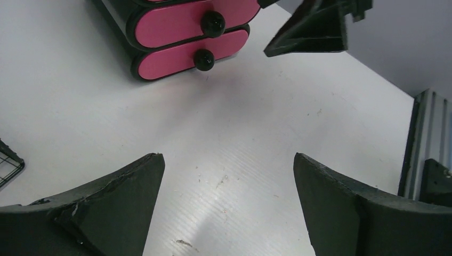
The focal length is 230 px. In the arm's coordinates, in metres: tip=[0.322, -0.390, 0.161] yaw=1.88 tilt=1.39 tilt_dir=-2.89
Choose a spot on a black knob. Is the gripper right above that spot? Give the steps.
Black knob: at (212, 21)
Going straight down, the gripper lands at: (188, 202)
Gap right in the image ≈ -0.008 m, after correcting for the viewing angle (in raw pixels, the point is right of the landing spot)
Gap up in the image ≈ 0.187 m
Image right, in the arm's axes = (cos(yaw), sin(yaw)) = (cos(1.88), sin(1.88)) = (-0.304, 0.953)
Image up, in the arm's axes = (-sin(yaw), cos(yaw)) = (-0.953, -0.304)
Move = gap right · image right + gap up · image up = -0.008 · (-0.304, 0.953) + 0.187 · (-0.953, -0.304) = (-0.176, -0.064) m
Target = tip + move = (0.322, -0.390) + (-0.176, -0.064) = (0.146, -0.454) m
Length of the move = √((-0.176)² + (-0.064)²) = 0.187 m
Lined up (within 0.02 m)? 0.187 ≥ 0.02, so no
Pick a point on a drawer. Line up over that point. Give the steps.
Drawer: at (170, 61)
Going straight down, the gripper lands at: (188, 202)
Gap right in the image ≈ -0.048 m
Gap up in the image ≈ 0.175 m
Image right, in the arm's axes = (cos(yaw), sin(yaw)) = (cos(1.88), sin(1.88)) = (-0.304, 0.953)
Image up, in the arm's axes = (-sin(yaw), cos(yaw)) = (-0.953, -0.304)
Move = gap right · image right + gap up · image up = -0.048 · (-0.304, 0.953) + 0.175 · (-0.953, -0.304) = (-0.152, -0.099) m
Target = tip + move = (0.322, -0.390) + (-0.152, -0.099) = (0.170, -0.489) m
Length of the move = √((-0.152)² + (-0.099)²) = 0.181 m
Lined up to begin with (within 0.02 m)? 0.181 ≥ 0.02, so no
